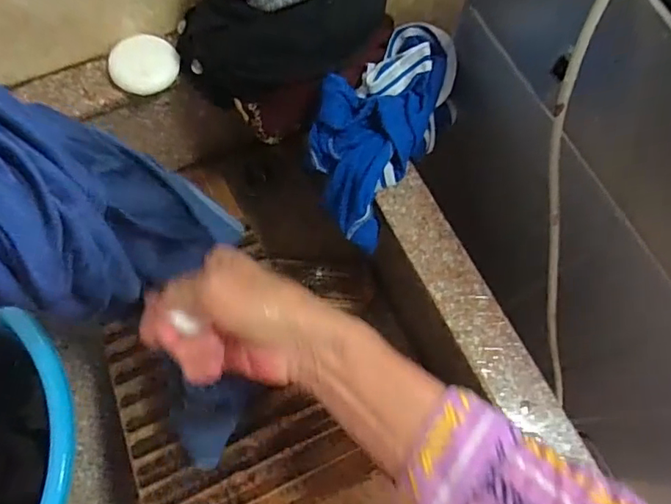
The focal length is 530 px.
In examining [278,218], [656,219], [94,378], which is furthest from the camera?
[278,218]

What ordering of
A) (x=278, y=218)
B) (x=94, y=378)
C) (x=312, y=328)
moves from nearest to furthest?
(x=312, y=328) → (x=94, y=378) → (x=278, y=218)

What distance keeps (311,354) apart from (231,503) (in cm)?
18.0

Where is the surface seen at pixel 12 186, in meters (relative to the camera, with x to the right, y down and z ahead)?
(-0.107, -0.022, 0.177)

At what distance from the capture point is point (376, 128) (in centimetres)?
43.9

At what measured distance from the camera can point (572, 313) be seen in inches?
17.47

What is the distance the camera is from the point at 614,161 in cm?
40.4

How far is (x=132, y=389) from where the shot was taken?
46.8 cm

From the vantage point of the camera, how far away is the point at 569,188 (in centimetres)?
41.9

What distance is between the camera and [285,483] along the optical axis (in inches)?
15.78

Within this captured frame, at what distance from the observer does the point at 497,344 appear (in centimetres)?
43.5

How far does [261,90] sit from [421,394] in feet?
1.045

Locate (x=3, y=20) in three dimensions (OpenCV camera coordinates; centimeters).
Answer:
(-26.2, -18.3, 42.2)

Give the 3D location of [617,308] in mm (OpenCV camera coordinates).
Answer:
(218, 43, 413)

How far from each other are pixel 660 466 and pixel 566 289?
154 millimetres

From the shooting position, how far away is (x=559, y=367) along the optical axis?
46.3cm

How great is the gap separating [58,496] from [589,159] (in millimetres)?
495

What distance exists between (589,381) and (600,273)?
0.097 m

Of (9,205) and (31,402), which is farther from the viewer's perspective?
(31,402)

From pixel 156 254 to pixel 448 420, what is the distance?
0.172 meters

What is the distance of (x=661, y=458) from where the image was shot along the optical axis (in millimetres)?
419

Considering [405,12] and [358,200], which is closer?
[358,200]

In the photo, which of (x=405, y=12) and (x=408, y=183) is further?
(x=405, y=12)
